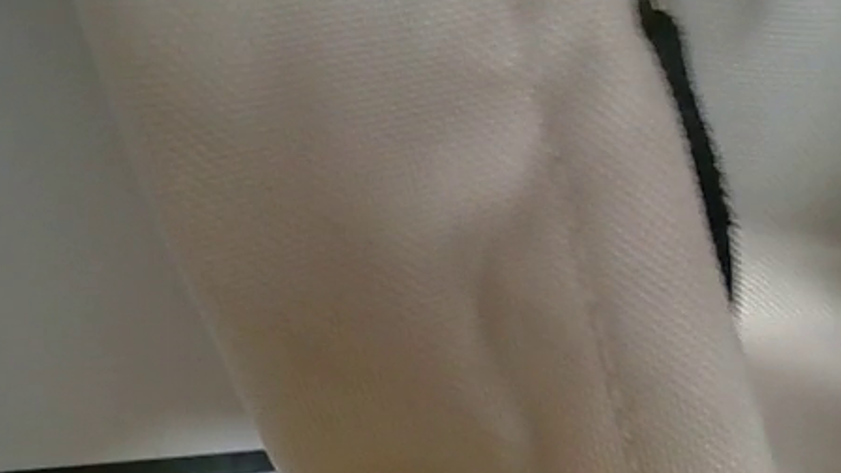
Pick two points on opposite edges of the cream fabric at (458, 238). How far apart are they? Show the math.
Physical size ≈ 5.8 cm
Edge pixels: (210, 323), (687, 161)
Size in pixels = √((687 - 210)² + (323 - 161)²) = 504 px
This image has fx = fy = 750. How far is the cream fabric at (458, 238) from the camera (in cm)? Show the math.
Distance = focal length × physical size / size in pixels = 750 × 5.8 / 504 = 8.6 cm
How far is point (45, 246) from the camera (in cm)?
9.5
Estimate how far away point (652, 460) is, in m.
0.087
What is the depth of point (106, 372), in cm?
10.1
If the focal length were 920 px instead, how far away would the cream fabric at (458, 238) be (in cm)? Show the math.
Distance = focal length × physical size / size in pixels = 920 × 5.8 / 504 = 10.6 cm
